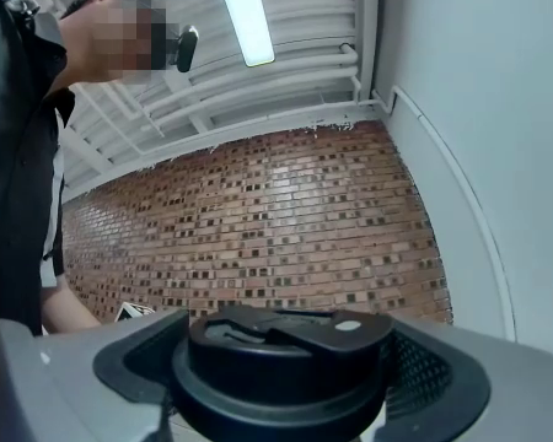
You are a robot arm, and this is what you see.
Q: Give me the depth of pixel (215, 160).
A: 1.56 meters.
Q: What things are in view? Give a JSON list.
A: ["person in dark clothing", "brick wall", "plain pale wall", "white ceiling", "ceiling light", "pipes", "black round device part"]
Q: The spot near (288, 372) — depth?
A: 0.06 meters.
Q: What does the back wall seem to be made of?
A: The back wall seems to be made of brick.
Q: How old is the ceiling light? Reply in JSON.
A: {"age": null, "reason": "The photo can't show how old the ceiling light is."}
